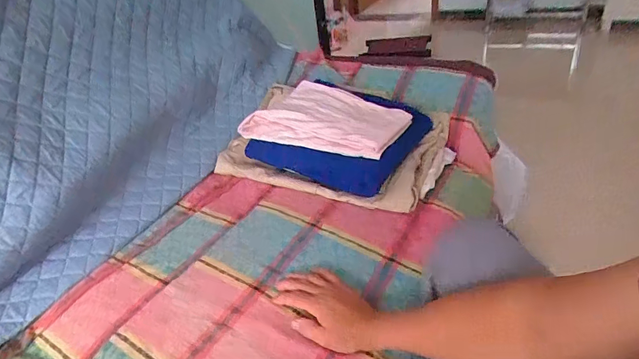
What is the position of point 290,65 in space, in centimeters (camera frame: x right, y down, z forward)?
(-8.5, -33.5, 118.2)

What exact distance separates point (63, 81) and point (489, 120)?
37.65 inches

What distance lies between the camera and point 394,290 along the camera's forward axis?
0.640m

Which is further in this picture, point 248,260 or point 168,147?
point 168,147

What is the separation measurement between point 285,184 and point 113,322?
0.398 meters

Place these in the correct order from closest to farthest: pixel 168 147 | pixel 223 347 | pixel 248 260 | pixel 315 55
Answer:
1. pixel 223 347
2. pixel 248 260
3. pixel 168 147
4. pixel 315 55

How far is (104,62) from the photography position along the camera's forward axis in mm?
804

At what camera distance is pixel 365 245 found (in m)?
0.714

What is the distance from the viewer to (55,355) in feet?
1.983

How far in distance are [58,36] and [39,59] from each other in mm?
57

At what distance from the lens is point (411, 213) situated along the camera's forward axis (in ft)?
2.476

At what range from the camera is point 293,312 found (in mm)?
591

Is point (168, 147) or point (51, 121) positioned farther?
point (168, 147)

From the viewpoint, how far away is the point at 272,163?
0.886 meters

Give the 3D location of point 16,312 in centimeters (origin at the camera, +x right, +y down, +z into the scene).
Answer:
(-48.9, 21.4, 64.9)

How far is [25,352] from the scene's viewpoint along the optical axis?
61.8 centimetres

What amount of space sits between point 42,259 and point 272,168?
451 mm

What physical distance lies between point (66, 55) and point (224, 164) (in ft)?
1.194

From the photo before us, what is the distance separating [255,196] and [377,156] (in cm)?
27.5

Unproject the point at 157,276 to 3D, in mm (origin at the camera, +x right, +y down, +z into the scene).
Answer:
(-278, 166, 689)

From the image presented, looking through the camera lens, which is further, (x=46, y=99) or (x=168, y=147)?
(x=168, y=147)

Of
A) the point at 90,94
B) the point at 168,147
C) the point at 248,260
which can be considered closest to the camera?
the point at 248,260

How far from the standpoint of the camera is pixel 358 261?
2.233 feet
